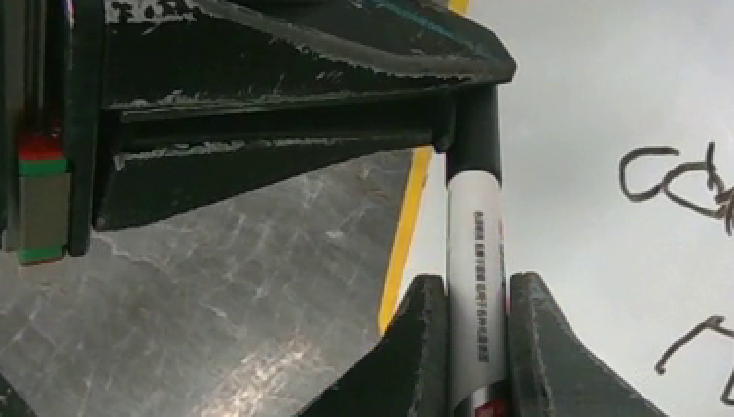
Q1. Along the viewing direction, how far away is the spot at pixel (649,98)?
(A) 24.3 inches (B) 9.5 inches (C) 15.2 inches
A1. B

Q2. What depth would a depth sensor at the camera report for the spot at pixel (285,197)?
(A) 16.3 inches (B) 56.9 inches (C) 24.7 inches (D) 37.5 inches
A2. A

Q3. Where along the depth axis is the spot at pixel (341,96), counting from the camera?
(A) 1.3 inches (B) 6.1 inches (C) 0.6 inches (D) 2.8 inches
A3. B

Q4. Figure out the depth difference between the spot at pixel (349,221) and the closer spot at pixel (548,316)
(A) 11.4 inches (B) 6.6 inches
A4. A

